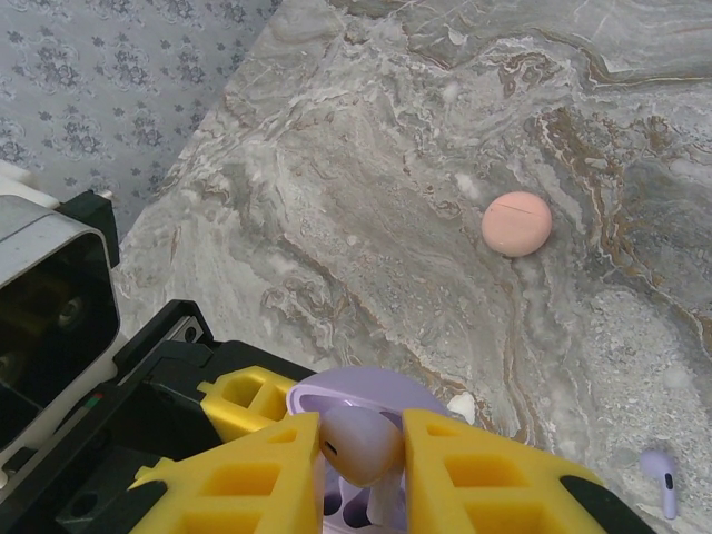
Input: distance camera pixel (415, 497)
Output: Around 0.073 m
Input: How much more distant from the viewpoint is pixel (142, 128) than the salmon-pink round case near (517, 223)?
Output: Around 0.319 m
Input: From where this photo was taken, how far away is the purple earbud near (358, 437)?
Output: Around 0.083 m
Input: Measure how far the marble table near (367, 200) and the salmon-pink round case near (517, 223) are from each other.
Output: Around 0.152 m
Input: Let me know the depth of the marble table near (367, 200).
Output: Around 0.416 m
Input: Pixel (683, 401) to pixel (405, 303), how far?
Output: Around 0.189 m
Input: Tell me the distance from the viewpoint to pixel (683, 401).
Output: Around 0.244 m
